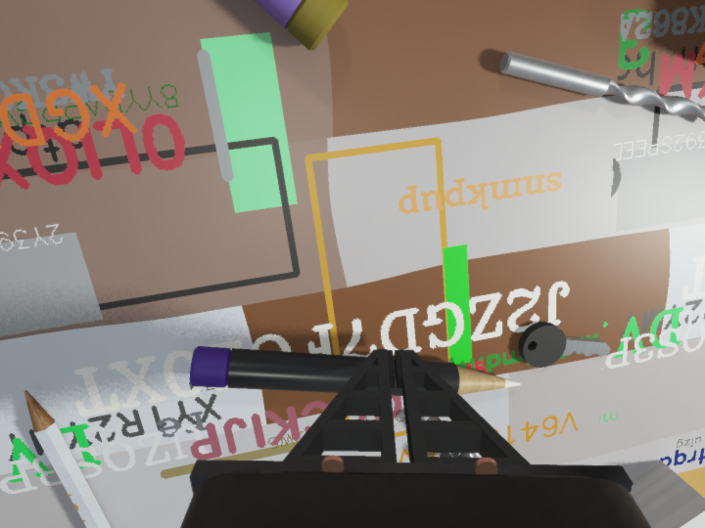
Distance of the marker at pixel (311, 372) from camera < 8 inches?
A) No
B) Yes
B)
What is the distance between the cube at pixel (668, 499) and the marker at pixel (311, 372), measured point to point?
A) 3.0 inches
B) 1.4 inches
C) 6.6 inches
C)
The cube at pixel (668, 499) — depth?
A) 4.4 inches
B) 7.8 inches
B)
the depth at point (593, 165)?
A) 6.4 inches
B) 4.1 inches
A)
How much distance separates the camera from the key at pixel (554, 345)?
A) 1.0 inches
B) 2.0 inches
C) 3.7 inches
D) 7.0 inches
D)
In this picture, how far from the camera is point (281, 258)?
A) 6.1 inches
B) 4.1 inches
A)
